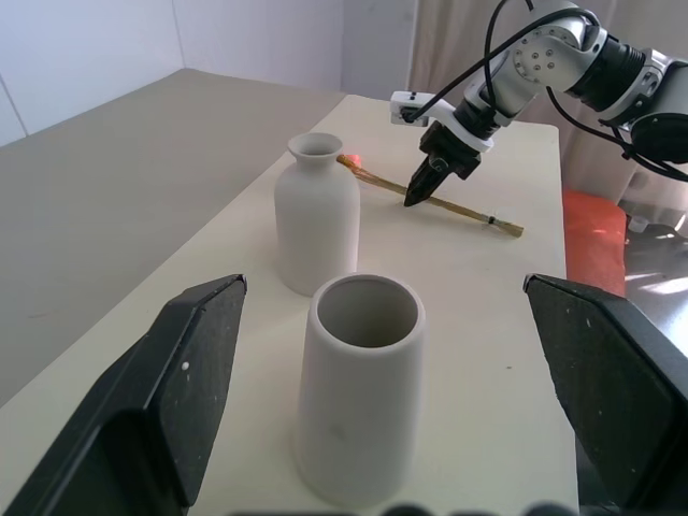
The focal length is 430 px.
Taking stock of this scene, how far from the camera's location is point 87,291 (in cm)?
40.1

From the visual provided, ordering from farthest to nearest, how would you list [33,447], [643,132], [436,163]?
[436,163]
[643,132]
[33,447]

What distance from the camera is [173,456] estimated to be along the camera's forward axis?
6.3 centimetres

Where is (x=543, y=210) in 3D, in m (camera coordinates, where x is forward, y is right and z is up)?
(0.521, 0.247, 0.061)

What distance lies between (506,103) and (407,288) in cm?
29.1

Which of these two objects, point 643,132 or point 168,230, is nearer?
point 643,132

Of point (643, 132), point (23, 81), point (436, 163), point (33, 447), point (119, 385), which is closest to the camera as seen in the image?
point (119, 385)

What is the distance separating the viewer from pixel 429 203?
0.525 m

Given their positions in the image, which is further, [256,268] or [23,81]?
[23,81]

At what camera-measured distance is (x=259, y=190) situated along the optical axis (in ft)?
1.794

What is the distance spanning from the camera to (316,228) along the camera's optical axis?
0.354 m

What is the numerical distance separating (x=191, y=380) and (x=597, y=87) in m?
0.439

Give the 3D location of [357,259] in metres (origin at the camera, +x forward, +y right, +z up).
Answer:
(0.445, 0.015, 0.000)

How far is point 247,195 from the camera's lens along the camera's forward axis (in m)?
0.537

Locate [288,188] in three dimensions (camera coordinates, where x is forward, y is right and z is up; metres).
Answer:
(0.346, -0.044, 0.058)

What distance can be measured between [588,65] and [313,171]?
0.260 meters

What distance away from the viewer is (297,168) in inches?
13.54

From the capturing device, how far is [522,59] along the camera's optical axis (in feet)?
1.255

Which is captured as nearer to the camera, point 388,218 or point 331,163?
point 331,163

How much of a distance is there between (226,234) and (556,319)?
16.69 inches

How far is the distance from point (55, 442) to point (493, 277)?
0.416m

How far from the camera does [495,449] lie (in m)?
0.288

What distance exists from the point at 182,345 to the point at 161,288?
1.217 ft
